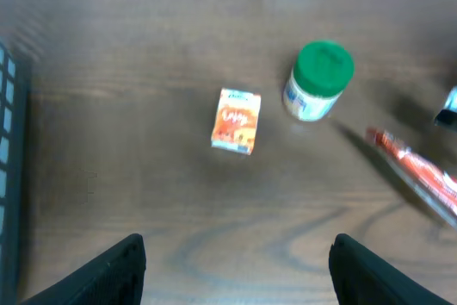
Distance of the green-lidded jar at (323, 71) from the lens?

12.3 inches

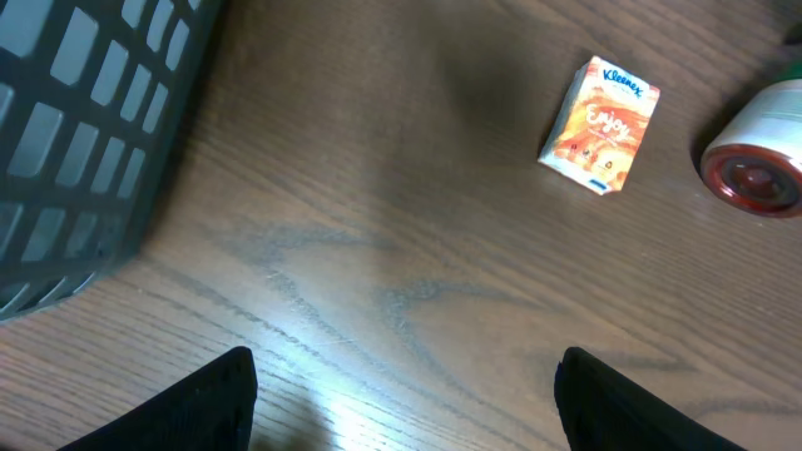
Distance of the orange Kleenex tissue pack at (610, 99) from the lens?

9.9 inches

